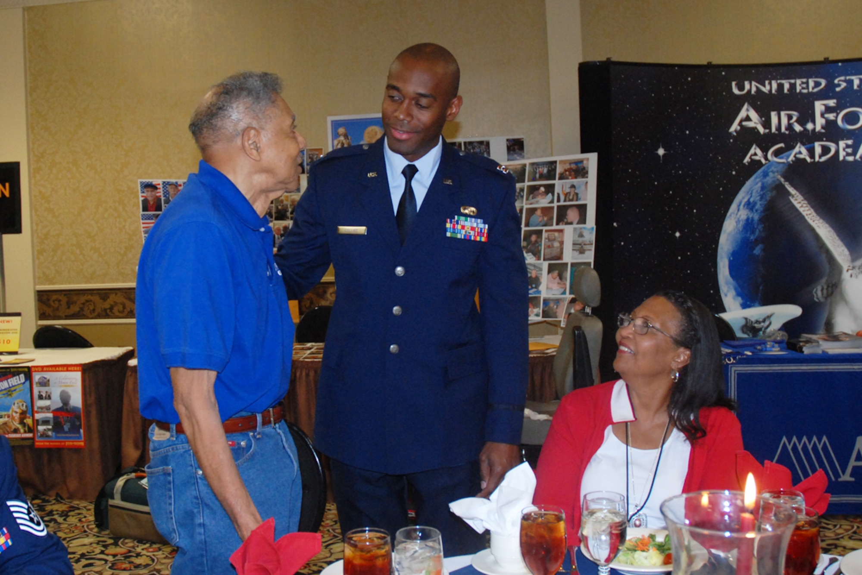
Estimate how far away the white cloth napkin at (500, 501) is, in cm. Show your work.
Endpoints: (451, 511), (530, 467)
Physical size: about 14.8 cm
Size in the image = sqrt((530 - 451)^2 + (511 - 467)^2) = 90 px
Focal length: about 720 px
Distance from the camera = focal length * physical size / size in the image = 720 * 14.8 / 90 = 118.4 cm
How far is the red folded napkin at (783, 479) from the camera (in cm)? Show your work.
Endpoints: (736, 464), (830, 495)
Physical size: about 17.3 cm
Size in the image = sqrt((830 - 736)^2 + (495 - 464)^2) = 99 px
Distance from the camera = focal length * physical size / size in the image = 720 * 17.3 / 99 = 125.8 cm
